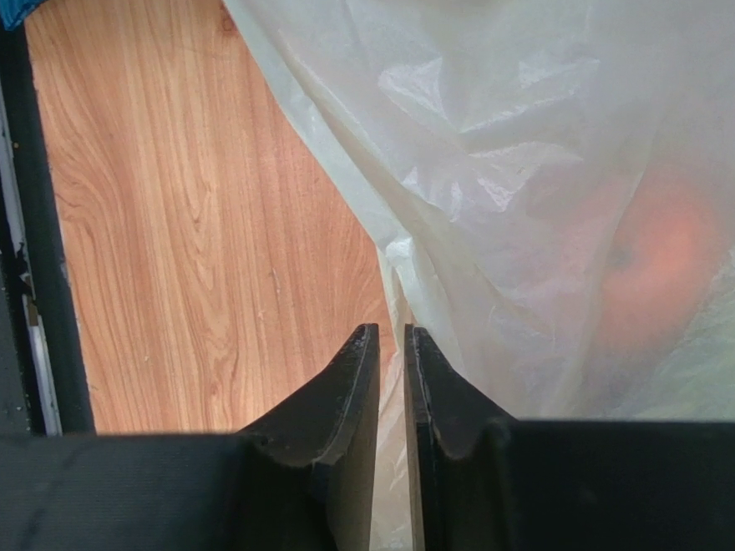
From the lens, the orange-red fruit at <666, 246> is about 22.7 centimetres away.
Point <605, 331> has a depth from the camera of 23.0 centimetres.
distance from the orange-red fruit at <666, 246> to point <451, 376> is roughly 17.1 centimetres
